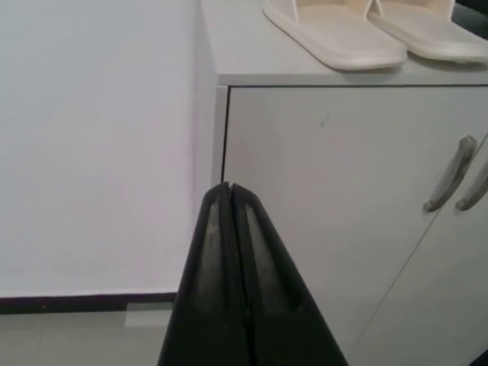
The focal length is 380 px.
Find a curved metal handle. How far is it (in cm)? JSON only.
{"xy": [468, 144], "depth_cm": 38.2}
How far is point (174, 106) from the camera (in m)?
0.66
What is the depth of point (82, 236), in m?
0.85
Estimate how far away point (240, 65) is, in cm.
32.6
